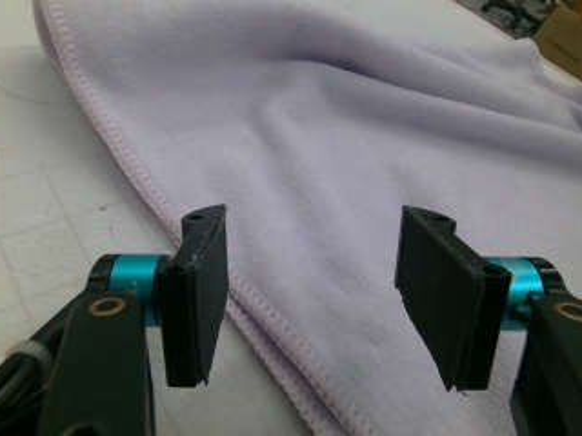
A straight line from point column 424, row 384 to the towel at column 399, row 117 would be 6 in long.
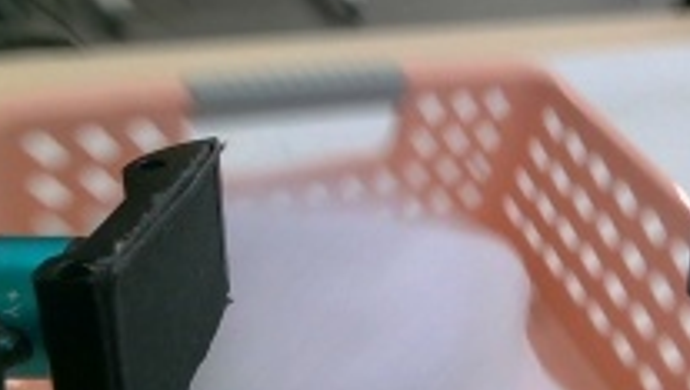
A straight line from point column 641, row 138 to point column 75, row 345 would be 16 in long.
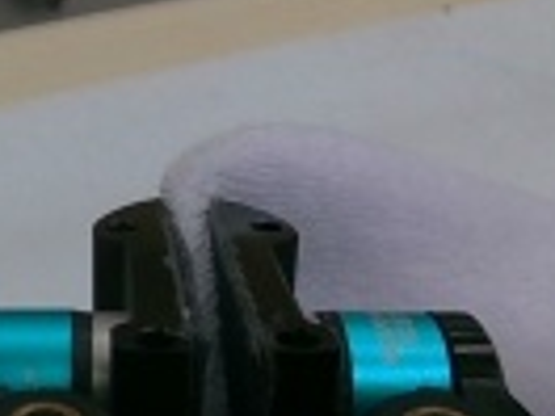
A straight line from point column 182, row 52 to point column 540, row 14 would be 6 in long.
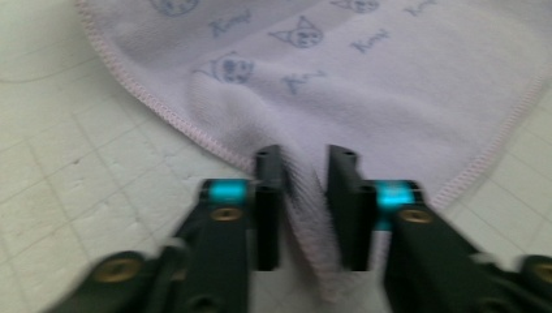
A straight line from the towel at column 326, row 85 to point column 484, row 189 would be 3 in long.
